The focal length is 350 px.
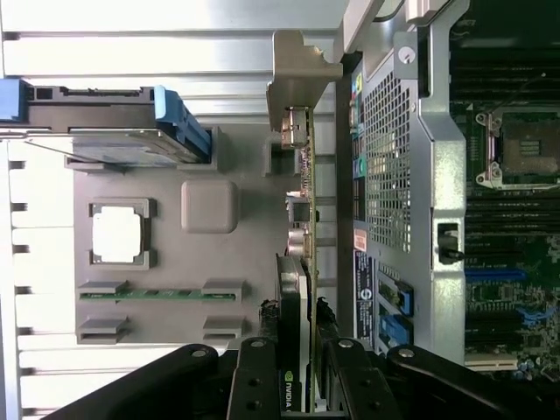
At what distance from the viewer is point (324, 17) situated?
1.059 feet

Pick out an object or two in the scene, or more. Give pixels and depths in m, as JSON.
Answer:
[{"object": "silver end bracket", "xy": [297, 73], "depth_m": 0.125}, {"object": "gpu", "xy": [302, 211], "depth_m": 0.156}]

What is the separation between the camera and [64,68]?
323 millimetres

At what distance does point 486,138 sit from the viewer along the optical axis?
315 millimetres

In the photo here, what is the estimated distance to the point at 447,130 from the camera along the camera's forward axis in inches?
6.63

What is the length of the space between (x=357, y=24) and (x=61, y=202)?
0.302 meters

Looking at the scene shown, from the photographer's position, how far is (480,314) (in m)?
0.322

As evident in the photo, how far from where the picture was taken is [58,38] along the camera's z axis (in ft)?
1.057

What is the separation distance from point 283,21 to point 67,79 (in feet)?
0.696

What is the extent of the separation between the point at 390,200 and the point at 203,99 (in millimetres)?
203

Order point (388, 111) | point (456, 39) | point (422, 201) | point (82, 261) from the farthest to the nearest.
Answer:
point (82, 261), point (456, 39), point (388, 111), point (422, 201)

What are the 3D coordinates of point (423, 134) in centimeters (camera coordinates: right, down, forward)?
(7.2, -4.0, 17.3)

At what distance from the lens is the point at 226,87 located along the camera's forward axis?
12.84 inches

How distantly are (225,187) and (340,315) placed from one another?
0.196m

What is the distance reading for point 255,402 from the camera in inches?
3.00

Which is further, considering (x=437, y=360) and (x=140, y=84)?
(x=140, y=84)

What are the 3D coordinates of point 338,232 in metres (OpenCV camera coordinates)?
(0.055, 0.017, 0.321)

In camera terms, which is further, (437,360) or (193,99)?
(193,99)
